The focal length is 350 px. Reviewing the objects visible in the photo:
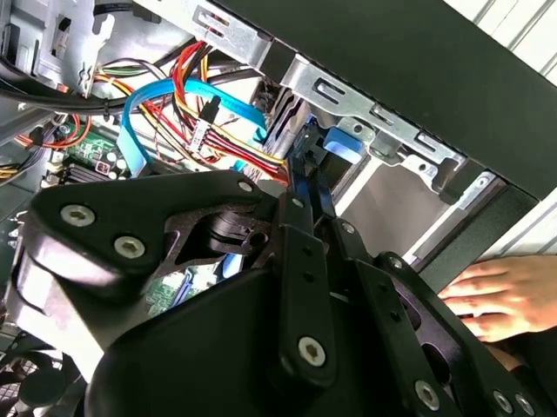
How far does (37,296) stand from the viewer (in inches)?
2.80

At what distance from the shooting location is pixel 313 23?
4.42 inches

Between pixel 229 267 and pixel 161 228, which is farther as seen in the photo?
pixel 229 267

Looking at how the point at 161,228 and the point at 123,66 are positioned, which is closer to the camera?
the point at 161,228

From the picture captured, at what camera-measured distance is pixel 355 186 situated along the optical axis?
6.48 inches

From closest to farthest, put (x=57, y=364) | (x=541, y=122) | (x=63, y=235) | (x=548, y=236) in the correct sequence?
(x=63, y=235) < (x=541, y=122) < (x=57, y=364) < (x=548, y=236)

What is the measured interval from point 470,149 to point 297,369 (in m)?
0.116

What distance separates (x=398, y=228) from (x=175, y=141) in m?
0.158

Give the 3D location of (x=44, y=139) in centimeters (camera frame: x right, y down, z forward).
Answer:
(-17.8, -5.2, 26.1)

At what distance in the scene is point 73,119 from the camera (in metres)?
0.289

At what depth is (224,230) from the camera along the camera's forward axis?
4.33 inches

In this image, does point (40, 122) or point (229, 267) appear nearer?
point (229, 267)

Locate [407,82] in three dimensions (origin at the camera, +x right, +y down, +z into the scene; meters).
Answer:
(0.046, -0.044, 0.122)

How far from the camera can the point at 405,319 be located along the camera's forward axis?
8.6 centimetres

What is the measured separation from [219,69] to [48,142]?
0.165 metres

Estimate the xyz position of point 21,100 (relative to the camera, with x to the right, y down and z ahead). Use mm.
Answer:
(-145, -60, 192)

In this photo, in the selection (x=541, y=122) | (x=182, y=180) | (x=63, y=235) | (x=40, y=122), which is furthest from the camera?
(x=40, y=122)

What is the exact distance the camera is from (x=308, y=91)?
12.7 cm

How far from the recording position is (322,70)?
0.123 meters

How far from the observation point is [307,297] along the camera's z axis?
0.254ft

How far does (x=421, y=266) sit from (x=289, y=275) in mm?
111

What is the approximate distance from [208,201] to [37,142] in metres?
0.227

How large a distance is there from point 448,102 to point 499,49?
0.022 meters
